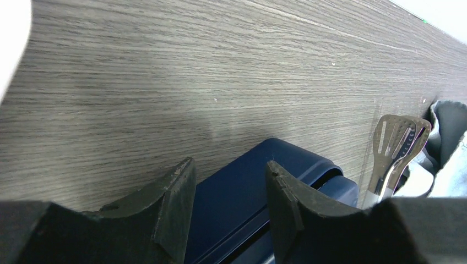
**Question:** Determine the axial distance between the fingertips and the denim cloth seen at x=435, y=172. In millimeters, please. Just the number.
**Answer:** 129

**Question:** Does the end effector need a leftward or rightward shift to align with the denim cloth?
**Answer:** right

